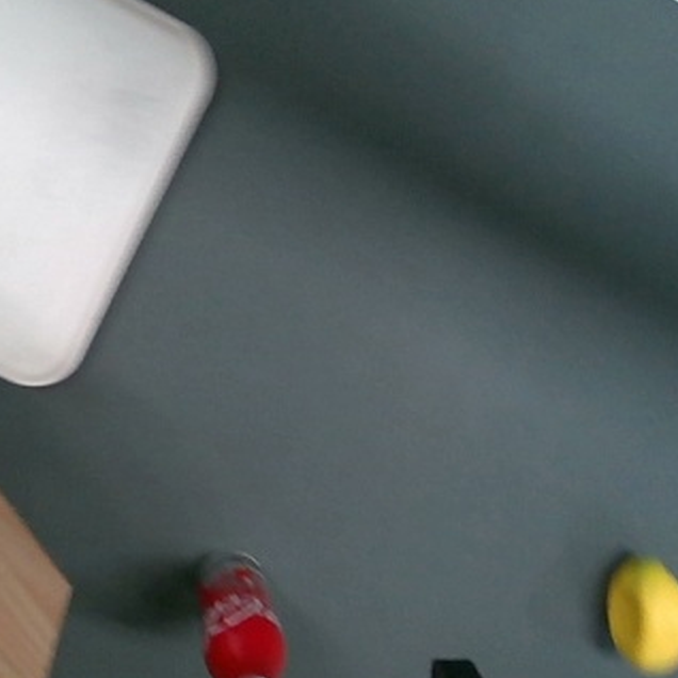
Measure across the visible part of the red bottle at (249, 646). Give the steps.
Actual size ≈ 5.0 cm
Edges: (204, 650), (285, 644)
Size in pixels = √((285 − 204)² + (650 − 644)²) = 81 px
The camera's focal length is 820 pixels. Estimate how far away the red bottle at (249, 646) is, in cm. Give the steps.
Distance from the camera = focal length × actual size / size in pixels = 820 × 5.0 / 81 = 50.6 cm
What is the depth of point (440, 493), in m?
0.631
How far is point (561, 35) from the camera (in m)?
0.577
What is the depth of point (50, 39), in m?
0.547
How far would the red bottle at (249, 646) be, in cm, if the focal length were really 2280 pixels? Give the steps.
Distance from the camera = focal length × actual size / size in pixels = 2280 × 5.0 / 81 = 140.7 cm
